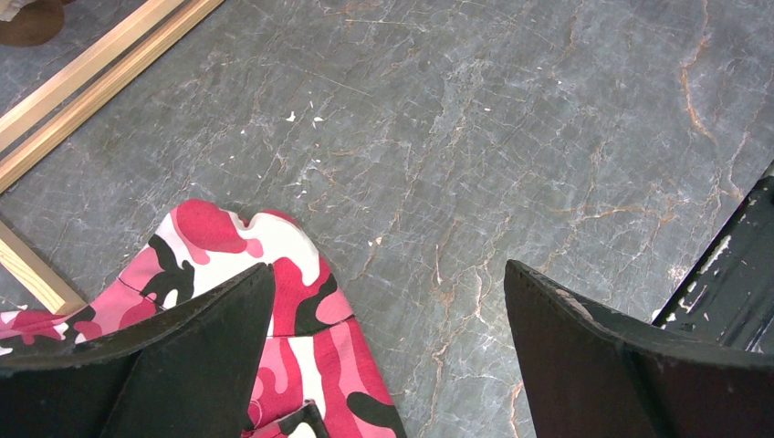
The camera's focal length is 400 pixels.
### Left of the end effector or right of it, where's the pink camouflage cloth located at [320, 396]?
Left

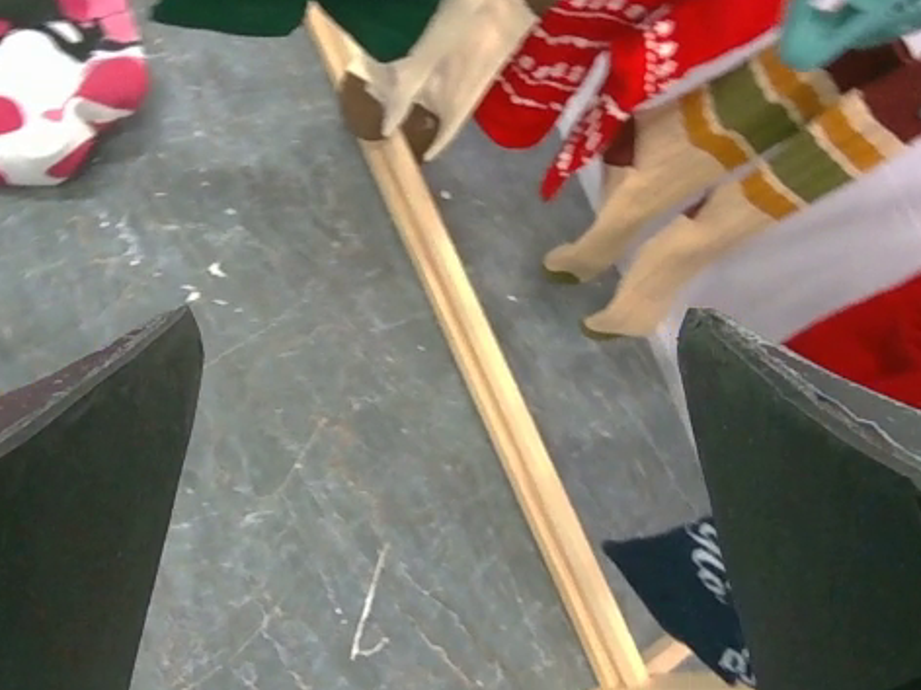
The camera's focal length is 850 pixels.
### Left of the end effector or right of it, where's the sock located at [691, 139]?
Right

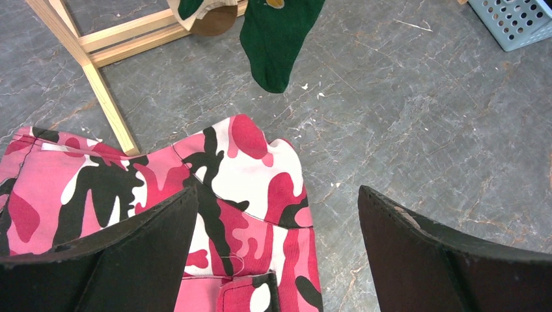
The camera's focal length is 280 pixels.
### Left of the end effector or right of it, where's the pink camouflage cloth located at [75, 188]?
Left

